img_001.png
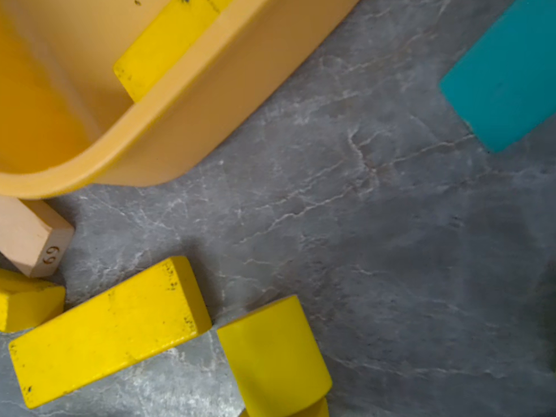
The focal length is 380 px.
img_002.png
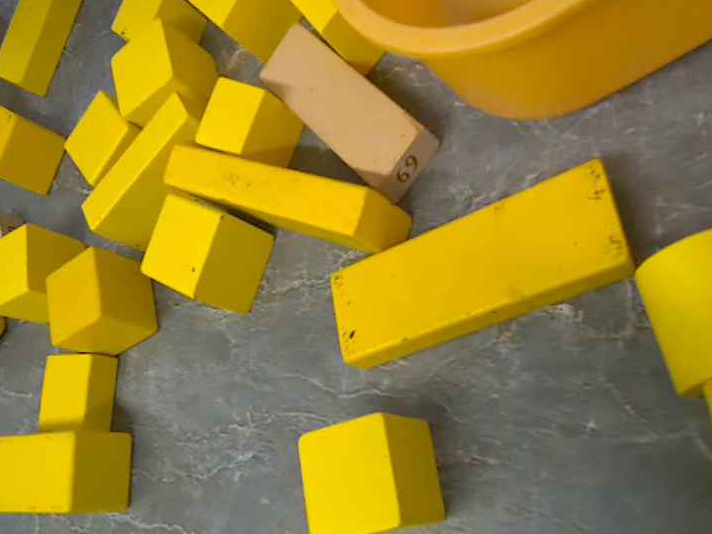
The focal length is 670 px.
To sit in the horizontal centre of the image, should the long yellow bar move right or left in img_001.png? right
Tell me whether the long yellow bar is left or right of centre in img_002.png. right
